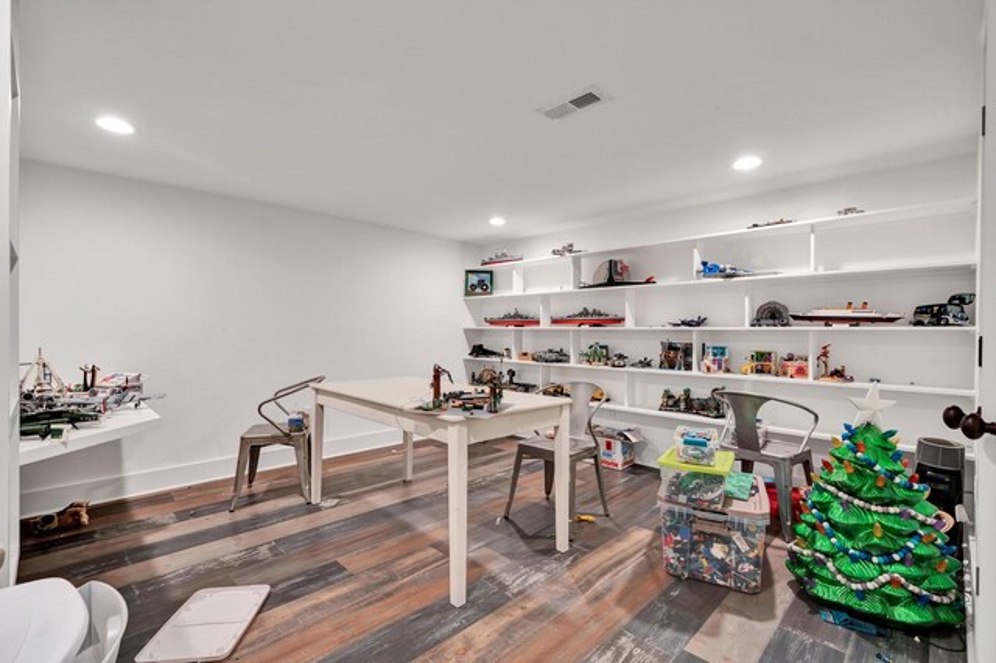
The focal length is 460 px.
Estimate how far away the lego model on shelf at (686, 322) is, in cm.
390.8
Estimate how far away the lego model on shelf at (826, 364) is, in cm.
331.1
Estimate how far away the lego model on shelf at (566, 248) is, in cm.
459.0
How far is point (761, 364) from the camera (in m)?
3.58
